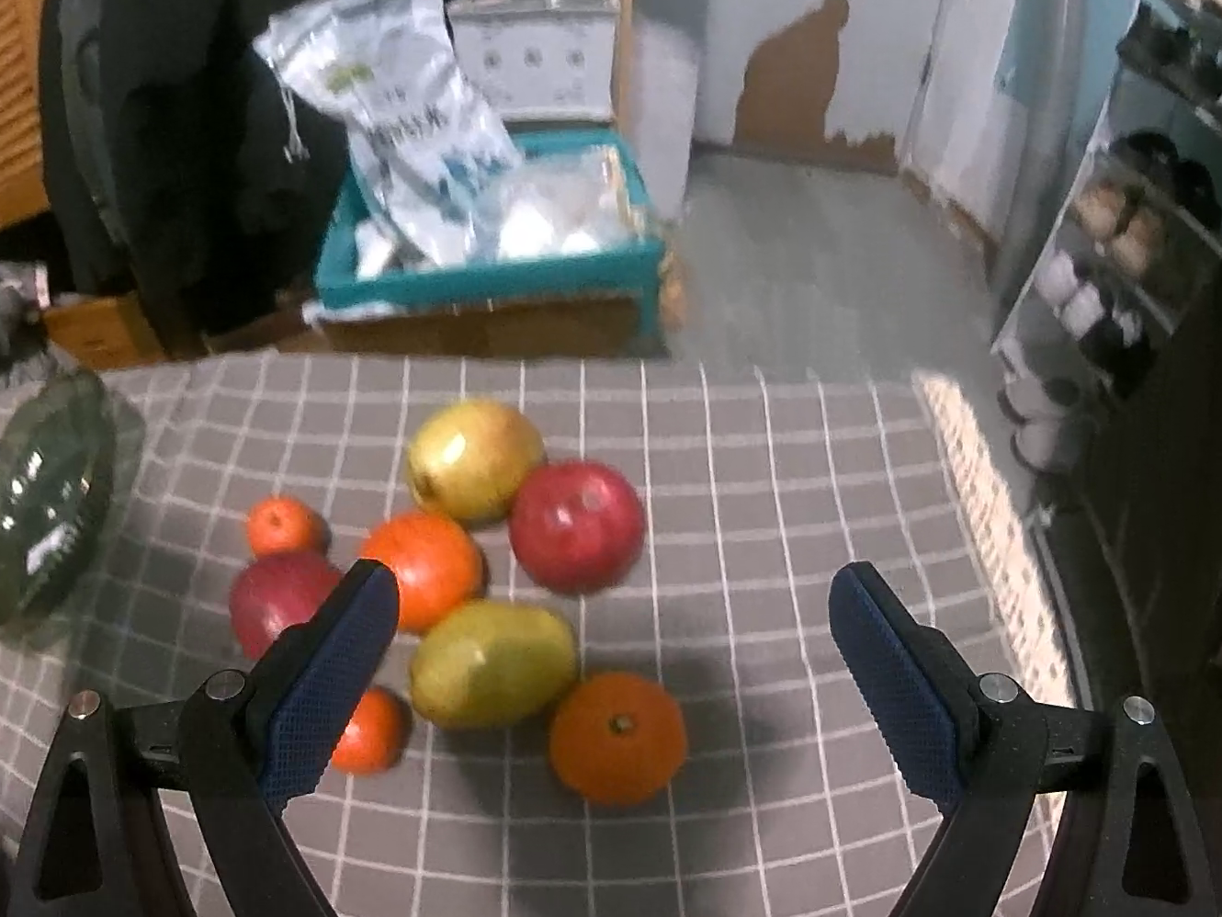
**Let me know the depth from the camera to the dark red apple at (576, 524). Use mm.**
Approx. 270 millimetres.

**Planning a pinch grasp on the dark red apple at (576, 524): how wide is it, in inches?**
Approx. 2.7 inches.

